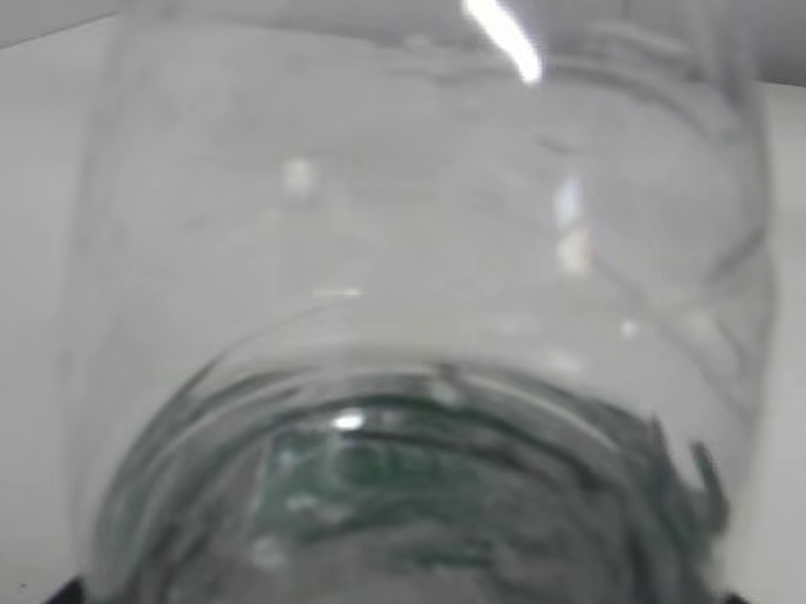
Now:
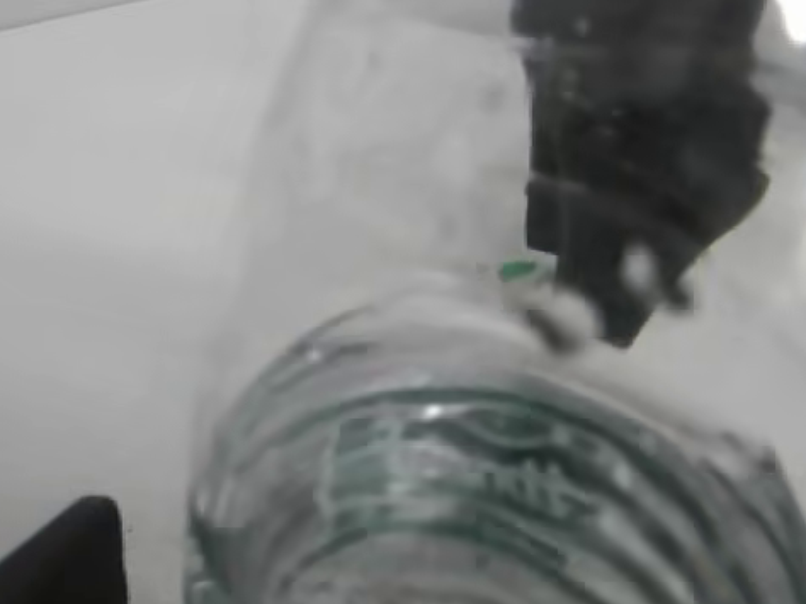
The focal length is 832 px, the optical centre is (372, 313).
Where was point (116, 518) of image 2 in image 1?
on the gripper
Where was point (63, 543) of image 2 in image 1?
on the gripper
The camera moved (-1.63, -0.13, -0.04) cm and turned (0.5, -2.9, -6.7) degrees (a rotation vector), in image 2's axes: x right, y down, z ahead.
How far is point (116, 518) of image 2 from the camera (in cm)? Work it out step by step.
In image 1: it moves with the camera, so can't triangulate
Depth by eye ≈ 11.7 cm
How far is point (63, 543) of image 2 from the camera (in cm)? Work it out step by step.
In image 1: it moves with the camera, so can't triangulate
Depth by eye ≈ 10.1 cm
